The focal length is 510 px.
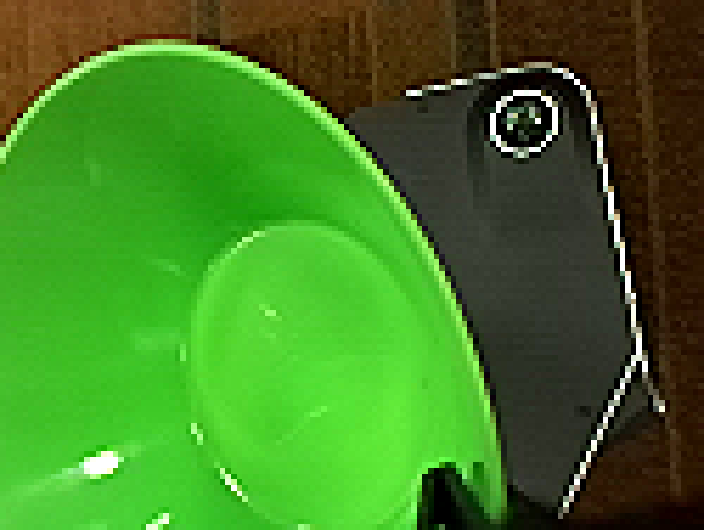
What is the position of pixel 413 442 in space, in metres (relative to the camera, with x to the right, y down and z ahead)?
(0.018, 0.052, 0.148)

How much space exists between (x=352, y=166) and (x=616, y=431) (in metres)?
0.408

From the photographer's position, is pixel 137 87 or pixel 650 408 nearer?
pixel 137 87

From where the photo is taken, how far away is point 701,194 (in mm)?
596

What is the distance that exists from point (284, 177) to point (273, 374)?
66 millimetres

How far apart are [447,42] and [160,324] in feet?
2.151

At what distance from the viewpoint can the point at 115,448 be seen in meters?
0.174

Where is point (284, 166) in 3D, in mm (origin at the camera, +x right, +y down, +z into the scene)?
(-19, -28, 146)

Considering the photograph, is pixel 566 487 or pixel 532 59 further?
pixel 532 59

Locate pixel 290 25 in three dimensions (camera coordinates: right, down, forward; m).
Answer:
(-0.096, -0.376, 0.805)

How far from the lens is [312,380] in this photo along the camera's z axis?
165 mm

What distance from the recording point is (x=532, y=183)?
0.448m

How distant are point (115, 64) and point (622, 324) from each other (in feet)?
1.364

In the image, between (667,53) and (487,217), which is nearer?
(487,217)

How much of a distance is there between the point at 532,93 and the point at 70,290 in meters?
0.406

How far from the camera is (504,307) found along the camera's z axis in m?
0.451

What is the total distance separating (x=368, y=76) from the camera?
75.6 centimetres

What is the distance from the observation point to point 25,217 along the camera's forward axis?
0.525 ft

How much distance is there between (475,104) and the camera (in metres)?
0.467

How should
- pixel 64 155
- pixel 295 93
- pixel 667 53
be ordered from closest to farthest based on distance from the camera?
1. pixel 295 93
2. pixel 64 155
3. pixel 667 53

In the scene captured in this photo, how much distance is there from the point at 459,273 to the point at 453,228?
4.4 centimetres

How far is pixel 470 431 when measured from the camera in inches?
4.53

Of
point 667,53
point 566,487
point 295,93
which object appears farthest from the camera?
point 667,53
